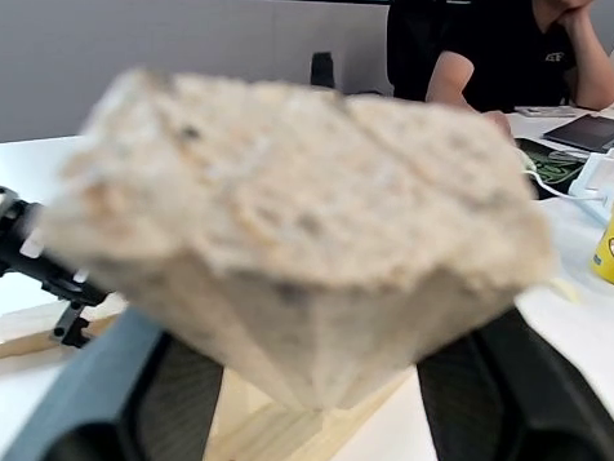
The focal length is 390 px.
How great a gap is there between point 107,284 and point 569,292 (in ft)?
1.634

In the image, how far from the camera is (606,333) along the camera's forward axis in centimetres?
37.7

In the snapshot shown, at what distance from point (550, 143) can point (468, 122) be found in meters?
0.962

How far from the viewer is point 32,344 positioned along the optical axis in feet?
1.011

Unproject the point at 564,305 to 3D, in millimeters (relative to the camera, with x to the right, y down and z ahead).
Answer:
(271, 79, 411)

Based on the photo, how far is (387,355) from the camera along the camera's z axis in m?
0.072

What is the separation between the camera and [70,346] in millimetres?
319

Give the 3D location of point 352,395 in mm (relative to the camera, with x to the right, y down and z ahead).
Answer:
(11, 38, 89)

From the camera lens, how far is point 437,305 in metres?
0.058

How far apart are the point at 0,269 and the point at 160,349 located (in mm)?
272

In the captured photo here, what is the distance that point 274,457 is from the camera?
21.9 cm

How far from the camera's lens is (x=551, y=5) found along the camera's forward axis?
106.0 cm

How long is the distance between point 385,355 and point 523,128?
3.468 ft

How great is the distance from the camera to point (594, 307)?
409 mm

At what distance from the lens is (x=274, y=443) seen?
0.734 feet

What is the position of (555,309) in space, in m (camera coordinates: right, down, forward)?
(0.257, 0.082, 0.403)
